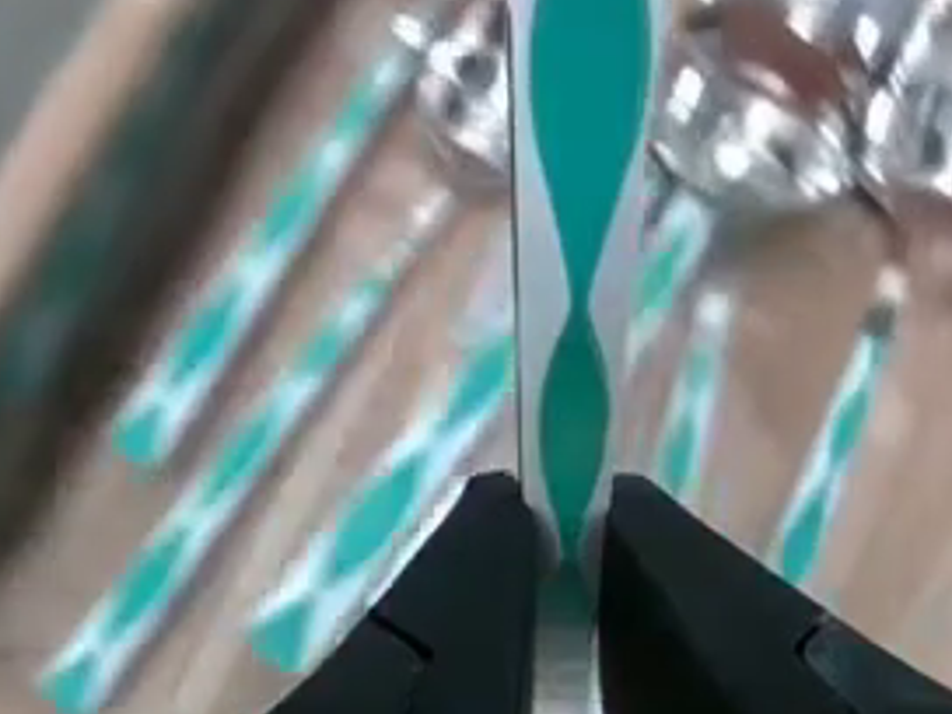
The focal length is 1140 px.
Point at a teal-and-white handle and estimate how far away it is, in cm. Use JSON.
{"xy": [85, 670], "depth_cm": 21.6}
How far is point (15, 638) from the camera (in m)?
0.219
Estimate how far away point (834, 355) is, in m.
0.227
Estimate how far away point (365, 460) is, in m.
0.220
